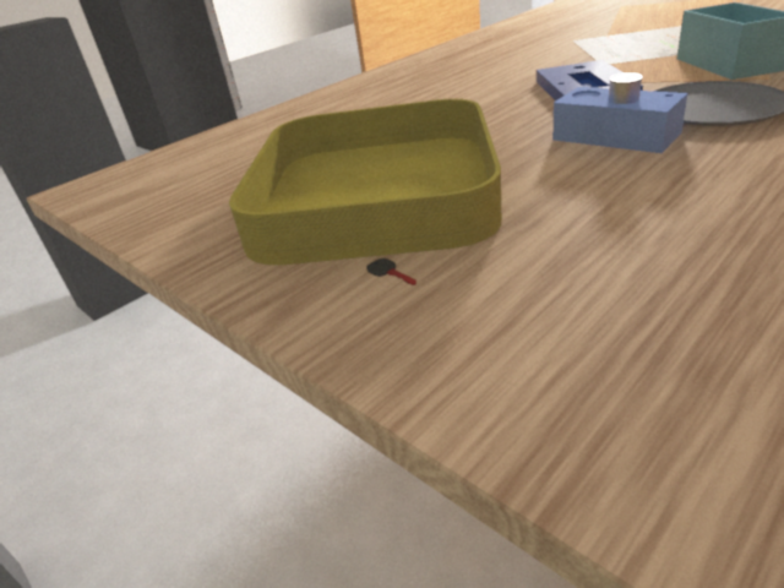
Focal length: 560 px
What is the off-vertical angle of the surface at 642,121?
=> 0 deg
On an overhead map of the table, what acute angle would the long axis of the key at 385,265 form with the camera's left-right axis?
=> 48 deg
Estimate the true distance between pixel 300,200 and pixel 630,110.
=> 383 mm
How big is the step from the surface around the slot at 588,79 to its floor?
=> 12 mm
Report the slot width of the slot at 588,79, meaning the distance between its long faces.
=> 35 mm
